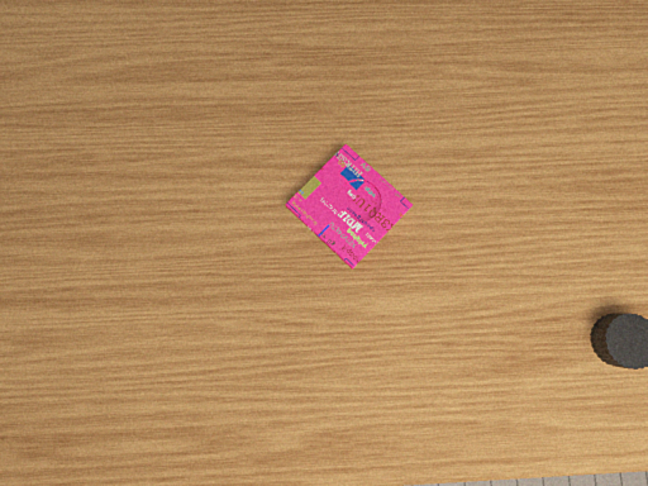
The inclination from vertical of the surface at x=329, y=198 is 90 degrees.
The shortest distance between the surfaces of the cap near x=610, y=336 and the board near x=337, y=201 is 152 millimetres.
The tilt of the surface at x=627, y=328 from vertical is 90 degrees.
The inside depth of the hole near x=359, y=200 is 4 millimetres.
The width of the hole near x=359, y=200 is 31 millimetres.
